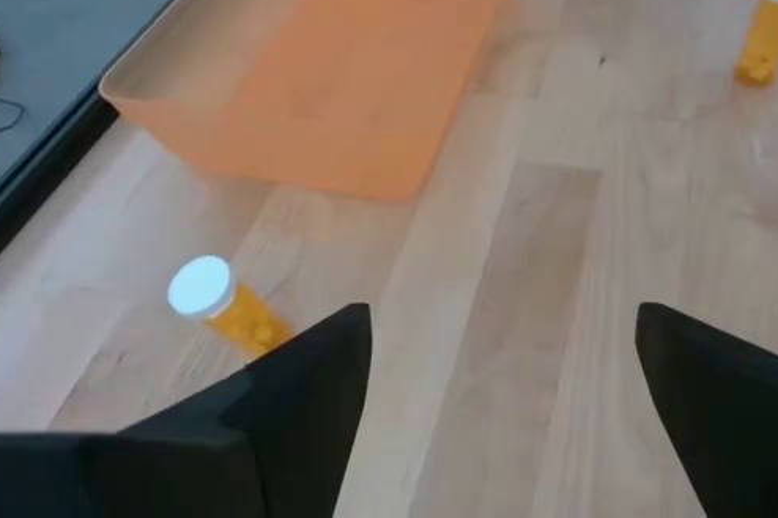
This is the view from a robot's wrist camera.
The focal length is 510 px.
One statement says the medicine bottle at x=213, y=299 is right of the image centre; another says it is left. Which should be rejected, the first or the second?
the first

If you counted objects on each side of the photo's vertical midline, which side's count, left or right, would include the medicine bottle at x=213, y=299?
left

